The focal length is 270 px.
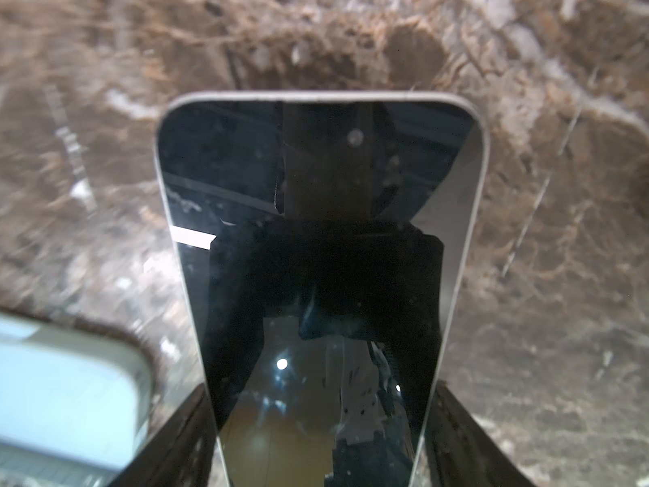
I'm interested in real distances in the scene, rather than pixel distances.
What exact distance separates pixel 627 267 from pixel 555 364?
0.04m

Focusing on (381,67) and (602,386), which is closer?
(381,67)

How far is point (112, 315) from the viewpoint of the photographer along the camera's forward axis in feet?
0.33

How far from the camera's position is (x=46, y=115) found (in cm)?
8.0

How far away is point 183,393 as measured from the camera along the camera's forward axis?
11.1 centimetres

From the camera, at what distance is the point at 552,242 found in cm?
8.7

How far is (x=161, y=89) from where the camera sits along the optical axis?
0.08m

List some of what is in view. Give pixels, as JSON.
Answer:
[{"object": "phone", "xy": [319, 211]}]

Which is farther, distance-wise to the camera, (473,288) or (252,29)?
(473,288)

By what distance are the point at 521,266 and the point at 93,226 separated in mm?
142

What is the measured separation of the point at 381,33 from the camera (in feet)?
0.23

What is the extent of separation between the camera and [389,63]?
7.3 centimetres

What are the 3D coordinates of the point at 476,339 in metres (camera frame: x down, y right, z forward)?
(0.032, 0.054, 0.098)

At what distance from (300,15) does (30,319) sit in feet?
0.46

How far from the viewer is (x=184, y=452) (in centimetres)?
7.3

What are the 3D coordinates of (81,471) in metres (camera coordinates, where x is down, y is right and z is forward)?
(0.101, -0.115, 0.127)

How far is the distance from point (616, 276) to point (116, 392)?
0.19m

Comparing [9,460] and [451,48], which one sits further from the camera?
[9,460]
